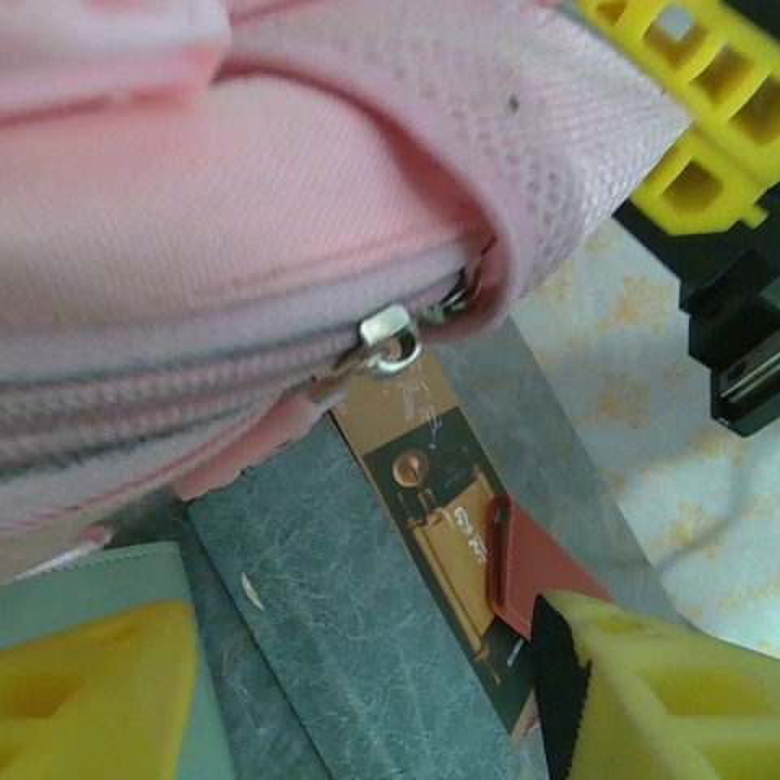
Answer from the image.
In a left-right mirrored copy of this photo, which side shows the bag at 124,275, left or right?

right

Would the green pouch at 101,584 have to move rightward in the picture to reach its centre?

yes

